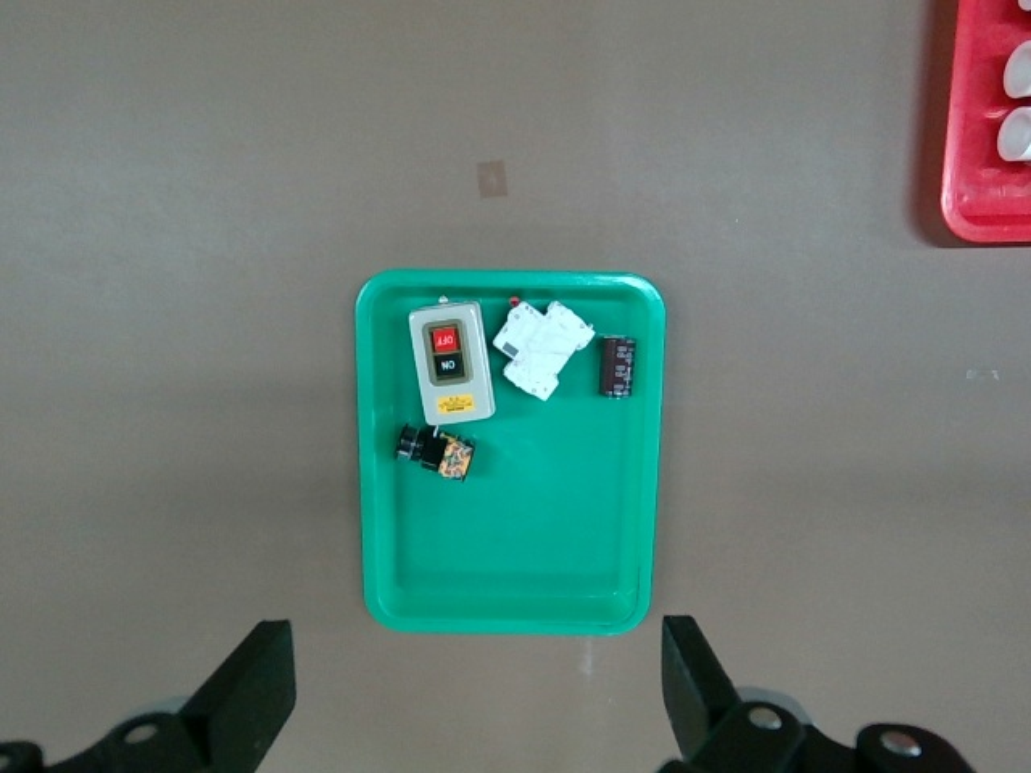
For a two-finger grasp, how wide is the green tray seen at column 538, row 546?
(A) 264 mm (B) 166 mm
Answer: A
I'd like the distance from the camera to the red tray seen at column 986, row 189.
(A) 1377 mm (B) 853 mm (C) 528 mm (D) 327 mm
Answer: C
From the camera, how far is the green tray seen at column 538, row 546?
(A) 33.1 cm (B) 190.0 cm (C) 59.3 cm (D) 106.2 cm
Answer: C
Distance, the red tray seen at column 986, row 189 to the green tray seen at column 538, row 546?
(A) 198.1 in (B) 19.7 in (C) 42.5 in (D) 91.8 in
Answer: B
